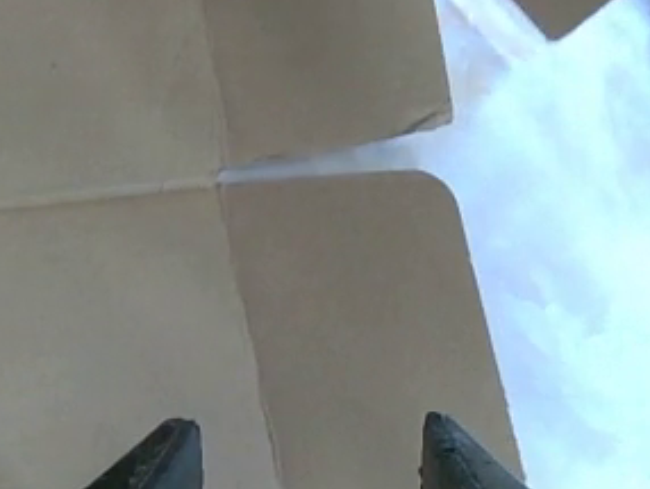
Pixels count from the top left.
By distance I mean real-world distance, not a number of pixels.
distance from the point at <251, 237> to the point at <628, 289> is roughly 12 cm
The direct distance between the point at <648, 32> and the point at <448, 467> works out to 22 cm.
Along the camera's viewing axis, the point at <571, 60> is 28 cm out.
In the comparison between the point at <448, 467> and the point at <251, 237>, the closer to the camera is the point at <448, 467>.
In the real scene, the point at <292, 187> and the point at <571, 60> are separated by 11 cm, point to point.
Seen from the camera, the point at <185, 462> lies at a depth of 13 cm.
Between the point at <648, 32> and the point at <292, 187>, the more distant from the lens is the point at <648, 32>.
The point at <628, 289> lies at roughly 27 cm from the camera.
